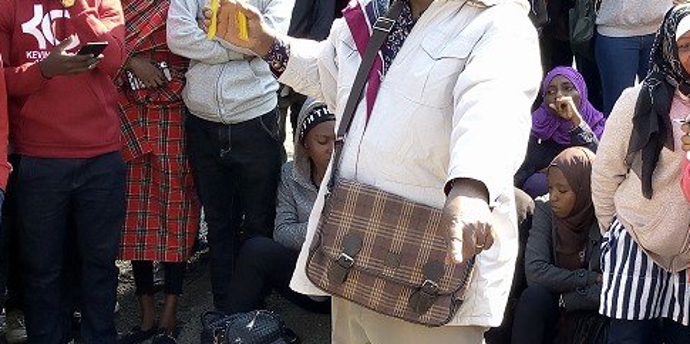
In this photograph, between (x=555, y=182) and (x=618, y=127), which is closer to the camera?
(x=618, y=127)

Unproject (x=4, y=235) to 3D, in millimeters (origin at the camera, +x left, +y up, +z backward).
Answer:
(1748, -337, -5762)

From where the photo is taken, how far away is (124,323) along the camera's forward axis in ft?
20.1

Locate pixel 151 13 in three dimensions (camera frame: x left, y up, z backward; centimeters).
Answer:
(98, 82, -569)

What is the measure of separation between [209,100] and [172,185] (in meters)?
0.63

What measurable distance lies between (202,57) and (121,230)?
3.27ft

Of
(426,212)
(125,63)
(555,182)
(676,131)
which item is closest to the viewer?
(426,212)

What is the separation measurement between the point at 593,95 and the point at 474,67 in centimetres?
366

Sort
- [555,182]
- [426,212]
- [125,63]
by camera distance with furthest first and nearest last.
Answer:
[125,63], [555,182], [426,212]

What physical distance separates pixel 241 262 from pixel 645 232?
7.33ft

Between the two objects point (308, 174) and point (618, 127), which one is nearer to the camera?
point (618, 127)

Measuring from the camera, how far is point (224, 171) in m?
5.68

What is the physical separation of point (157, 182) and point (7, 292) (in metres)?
1.07

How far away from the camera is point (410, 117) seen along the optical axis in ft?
9.65

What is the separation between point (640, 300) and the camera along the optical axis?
393 centimetres

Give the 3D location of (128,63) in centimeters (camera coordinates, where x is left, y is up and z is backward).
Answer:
(110, 56, -567)

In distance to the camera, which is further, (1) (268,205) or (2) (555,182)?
(1) (268,205)

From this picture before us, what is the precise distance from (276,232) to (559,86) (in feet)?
5.25

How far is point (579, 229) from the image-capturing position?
186 inches

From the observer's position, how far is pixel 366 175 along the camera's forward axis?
10.0 feet

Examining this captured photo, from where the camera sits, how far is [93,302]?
542 cm

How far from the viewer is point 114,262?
5.52 metres

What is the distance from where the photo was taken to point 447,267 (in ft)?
9.30
